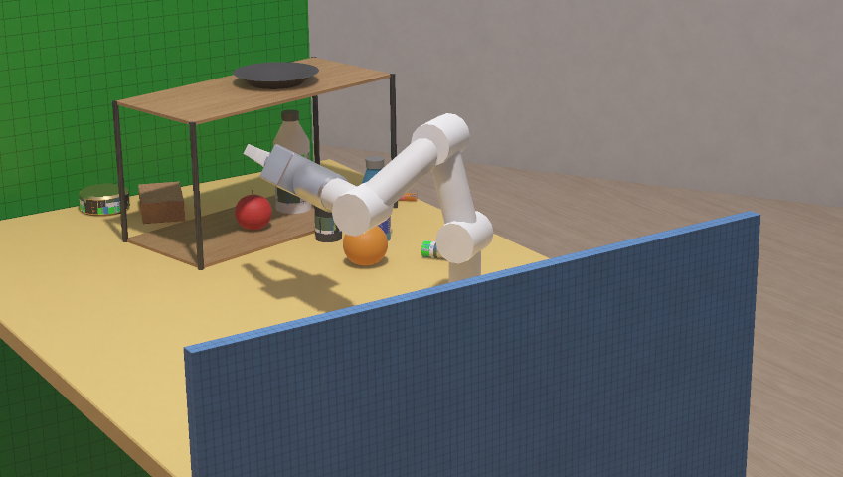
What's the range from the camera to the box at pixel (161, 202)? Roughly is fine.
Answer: 2.8 m
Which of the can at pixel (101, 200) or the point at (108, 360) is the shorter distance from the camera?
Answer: The point at (108, 360)
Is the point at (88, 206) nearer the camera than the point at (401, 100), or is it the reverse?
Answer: The point at (88, 206)
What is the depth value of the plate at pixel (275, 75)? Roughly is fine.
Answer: 2.7 m
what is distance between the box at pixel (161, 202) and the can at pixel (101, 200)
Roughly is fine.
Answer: 0.1 m
